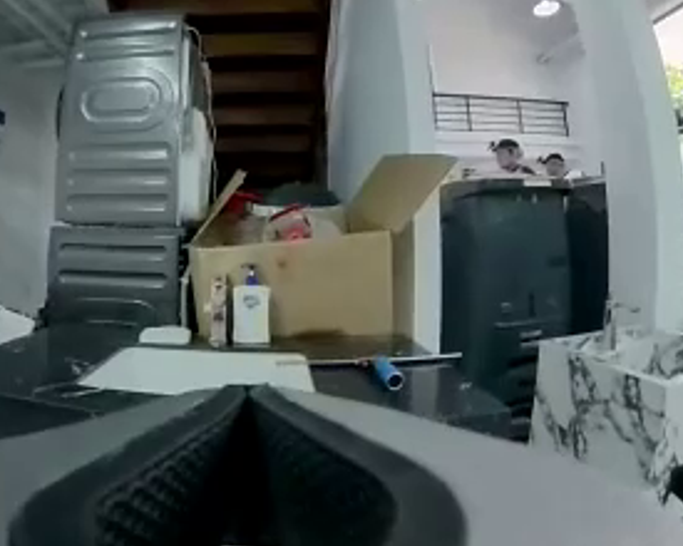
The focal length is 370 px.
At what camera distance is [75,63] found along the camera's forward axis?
1.01m

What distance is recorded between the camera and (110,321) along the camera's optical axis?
115.1 centimetres

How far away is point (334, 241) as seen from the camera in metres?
0.97

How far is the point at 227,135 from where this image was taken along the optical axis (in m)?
2.60

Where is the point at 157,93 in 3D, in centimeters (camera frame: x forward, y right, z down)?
(110.4, -63.2, -63.1)

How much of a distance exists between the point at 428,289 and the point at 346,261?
1.341ft

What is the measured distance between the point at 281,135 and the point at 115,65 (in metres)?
1.70

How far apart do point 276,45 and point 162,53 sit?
1077 mm

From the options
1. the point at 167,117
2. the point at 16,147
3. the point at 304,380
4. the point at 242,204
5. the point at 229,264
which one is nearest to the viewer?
the point at 304,380

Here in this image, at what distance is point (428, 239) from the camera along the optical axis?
1.26m

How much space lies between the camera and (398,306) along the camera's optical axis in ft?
4.50

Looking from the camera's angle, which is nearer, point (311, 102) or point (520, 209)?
point (520, 209)

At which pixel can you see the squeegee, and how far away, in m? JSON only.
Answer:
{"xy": [386, 375], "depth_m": 0.682}

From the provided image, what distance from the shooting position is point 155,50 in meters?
1.08

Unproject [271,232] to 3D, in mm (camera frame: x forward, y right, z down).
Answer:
(1069, -199, -117)

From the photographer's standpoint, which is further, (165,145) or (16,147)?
(16,147)

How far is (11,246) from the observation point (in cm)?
239.6

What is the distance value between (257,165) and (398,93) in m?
1.90
